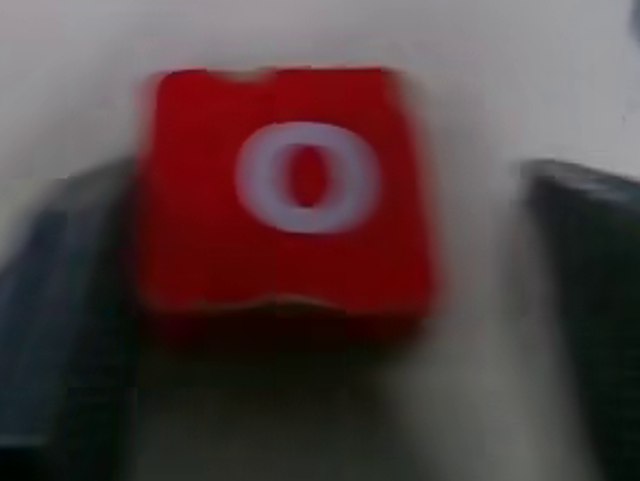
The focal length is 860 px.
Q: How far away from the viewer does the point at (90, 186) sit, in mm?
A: 88 mm
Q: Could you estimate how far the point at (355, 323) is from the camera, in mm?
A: 91 mm
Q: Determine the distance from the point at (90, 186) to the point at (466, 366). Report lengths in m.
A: 0.05 m
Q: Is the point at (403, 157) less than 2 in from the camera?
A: no
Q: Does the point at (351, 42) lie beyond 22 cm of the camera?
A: no
